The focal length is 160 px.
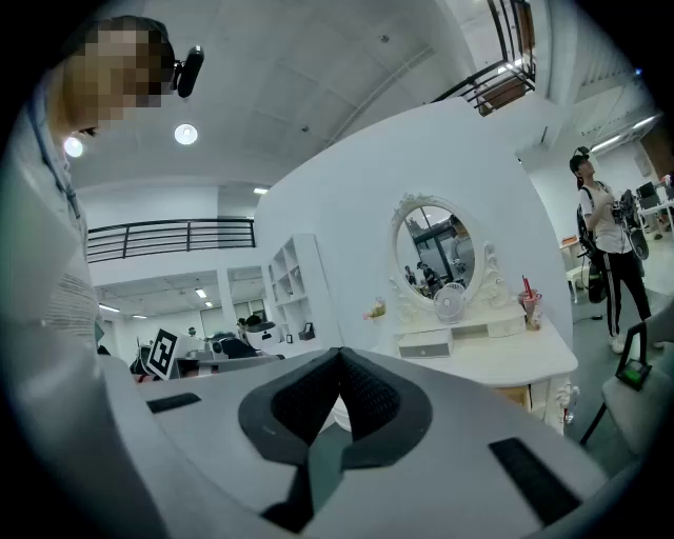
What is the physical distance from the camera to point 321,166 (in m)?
1.501

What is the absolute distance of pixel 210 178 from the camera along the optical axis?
123.55 inches

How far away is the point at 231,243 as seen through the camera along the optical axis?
10.705 feet

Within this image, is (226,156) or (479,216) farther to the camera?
(226,156)

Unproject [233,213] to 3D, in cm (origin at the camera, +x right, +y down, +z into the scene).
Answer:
(-289.4, -159.6, 374.1)

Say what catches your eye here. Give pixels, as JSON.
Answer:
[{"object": "table", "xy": [495, 354]}]

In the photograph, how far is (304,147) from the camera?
3992 millimetres

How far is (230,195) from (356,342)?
16.267 ft

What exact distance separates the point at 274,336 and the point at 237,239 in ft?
7.925

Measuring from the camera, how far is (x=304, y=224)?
1805 millimetres

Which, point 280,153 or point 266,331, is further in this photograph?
point 280,153

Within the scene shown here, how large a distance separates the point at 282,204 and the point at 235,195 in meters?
2.954

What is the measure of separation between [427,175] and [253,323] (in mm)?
3012

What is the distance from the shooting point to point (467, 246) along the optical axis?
2.302ft

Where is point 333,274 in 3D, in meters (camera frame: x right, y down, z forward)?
(-0.053, 0.029, 1.514)

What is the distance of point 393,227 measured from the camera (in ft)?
3.188

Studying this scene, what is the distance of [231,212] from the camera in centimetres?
370.7

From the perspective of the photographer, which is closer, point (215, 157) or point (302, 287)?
point (302, 287)
